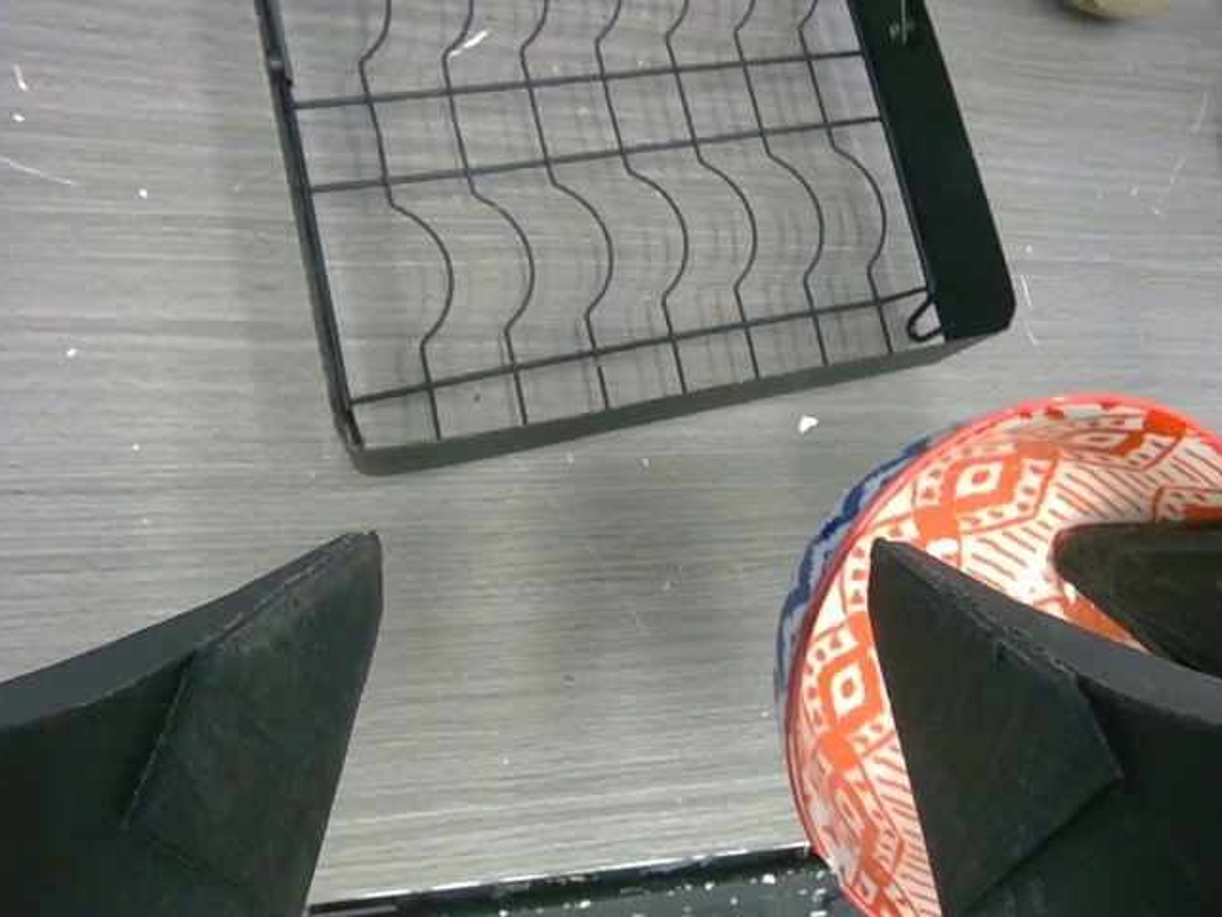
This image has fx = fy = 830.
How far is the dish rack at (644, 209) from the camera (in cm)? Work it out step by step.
Real span ≈ 29.1 cm
Edge pixels: (300, 242), (961, 119)
Span in pixels = √((961 - 300)² + (242 - 119)²) = 672 px
Distance from the camera = focal length × real span / span in pixels = 830 × 29.1 / 672 = 35.9 cm
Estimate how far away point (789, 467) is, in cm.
39.1
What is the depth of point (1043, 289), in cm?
44.4
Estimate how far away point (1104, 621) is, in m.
0.20
